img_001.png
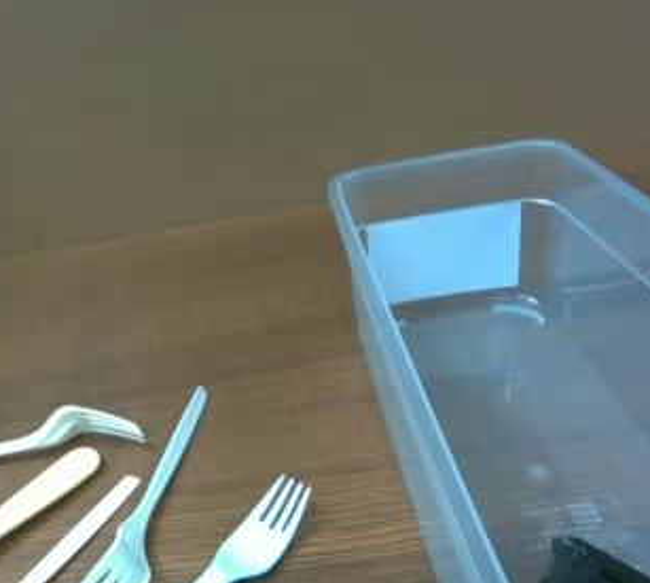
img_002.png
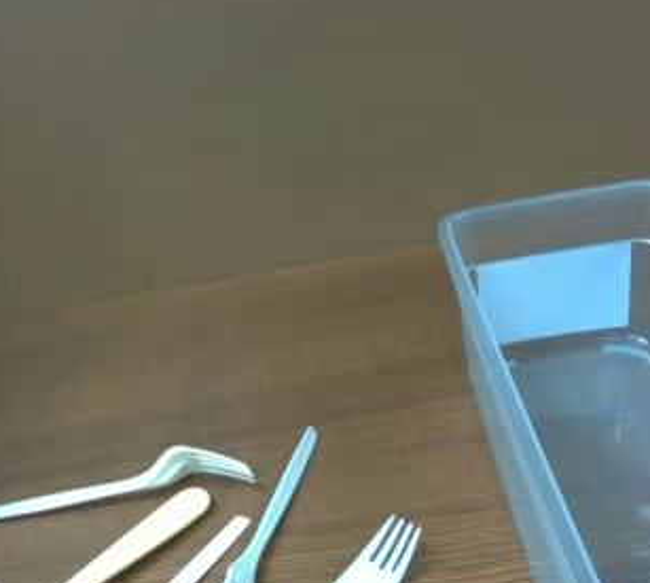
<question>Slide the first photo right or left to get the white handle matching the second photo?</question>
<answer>right</answer>
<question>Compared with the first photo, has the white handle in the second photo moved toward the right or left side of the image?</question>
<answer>right</answer>
